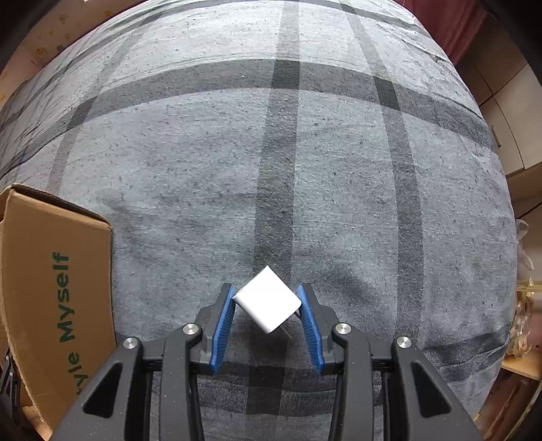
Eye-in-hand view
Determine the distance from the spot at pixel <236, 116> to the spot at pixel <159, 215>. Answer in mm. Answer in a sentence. It's about 110 mm.
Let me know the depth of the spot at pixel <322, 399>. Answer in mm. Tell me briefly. 131 mm, roughly.
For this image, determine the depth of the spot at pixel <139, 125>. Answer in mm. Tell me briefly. About 169 mm.
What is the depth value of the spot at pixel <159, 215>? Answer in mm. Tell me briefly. Somewhere near 155 mm.
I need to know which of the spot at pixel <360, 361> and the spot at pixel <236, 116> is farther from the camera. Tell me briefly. Farther: the spot at pixel <236, 116>
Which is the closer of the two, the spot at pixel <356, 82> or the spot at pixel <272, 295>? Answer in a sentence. I'd say the spot at pixel <272, 295>.
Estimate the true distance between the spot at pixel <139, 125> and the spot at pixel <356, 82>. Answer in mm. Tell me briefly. Looks like 241 mm.
